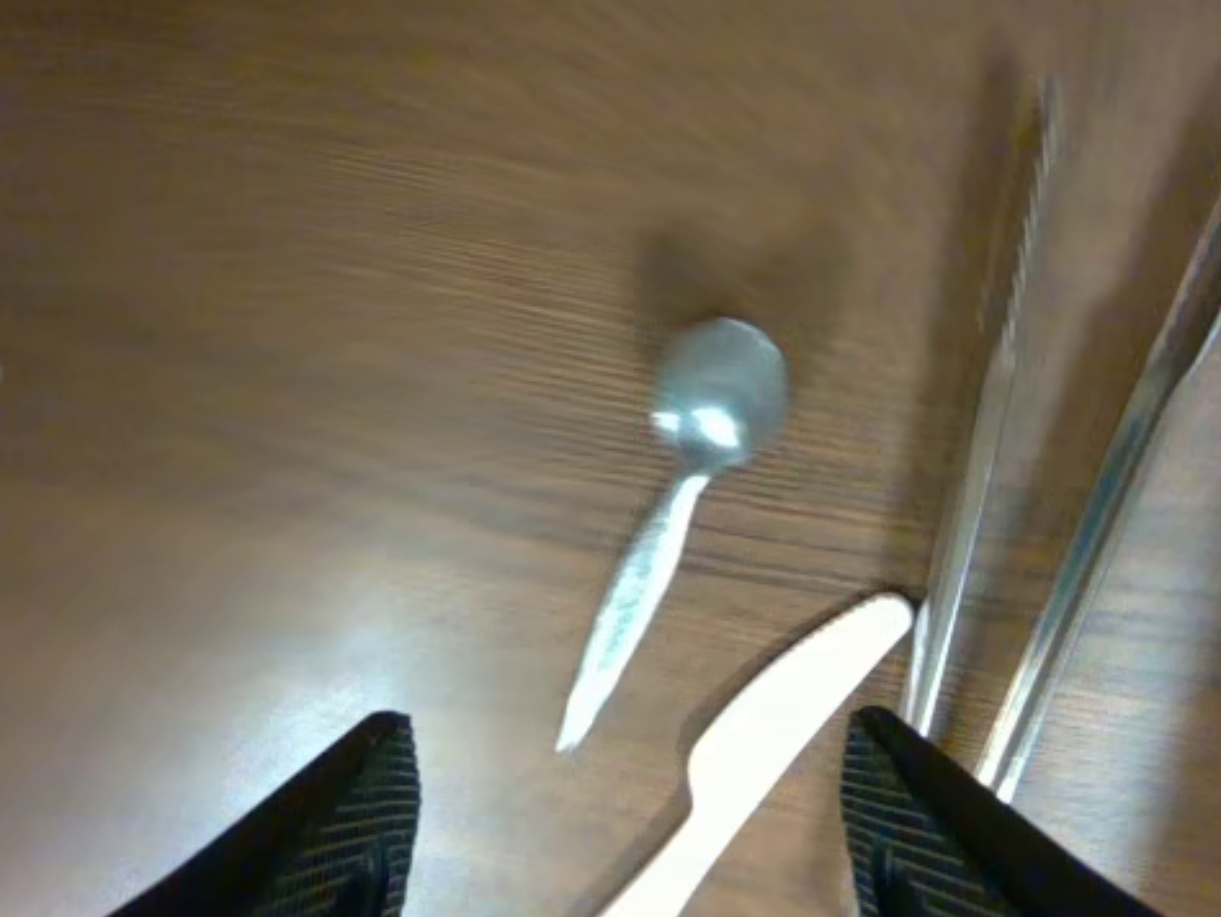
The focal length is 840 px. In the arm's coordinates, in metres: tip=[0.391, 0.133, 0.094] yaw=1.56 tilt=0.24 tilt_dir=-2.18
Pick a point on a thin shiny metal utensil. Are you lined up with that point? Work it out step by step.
Thin shiny metal utensil: at (722, 374)
Where the gripper would land: (721, 468)
Error right in the image ~ 0.000 m
Error up in the image ~ 0.022 m
Image right, in the arm's axes = (cos(yaw), sin(yaw)) = (cos(1.56), sin(1.56)) = (0.011, 1.000)
Image up, in the arm's axes = (-sin(yaw), cos(yaw)) = (-1.000, 0.011)
Move = error right * image right + error up * image up = 0.000 * (0.011, 1.000) + 0.022 * (-1.000, 0.011) = (-0.022, 0.000) m
Target = tip + move = (0.391, 0.133) + (-0.022, 0.000) = (0.369, 0.133) m
Length of the move = sqrt((-0.022)**2 + 0.000**2) = 0.022 m
Lined up (within 0.02 m)? 0.022 >= 0.02, so no
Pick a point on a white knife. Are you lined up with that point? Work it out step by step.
White knife: at (750, 743)
Where the gripper would land: (721, 468)
Error right in the image ~ 0.010 m
Error up in the image ~ -0.077 m
Image right, in the arm's axes = (cos(yaw), sin(yaw)) = (cos(1.56), sin(1.56)) = (0.011, 1.000)
Image up, in the arm's axes = (-sin(yaw), cos(yaw)) = (-1.000, 0.011)
Move = error right * image right + error up * image up = 0.010 * (0.011, 1.000) + (-0.077) * (-1.000, 0.011) = (0.077, 0.009) m
Target = tip + move = (0.391, 0.133) + (0.077, 0.009) = (0.468, 0.142) m
Length of the move = sqrt(0.077**2 + 0.009**2) = 0.078 m
Lined up (within 0.02 m)? 0.078 >= 0.02, so no
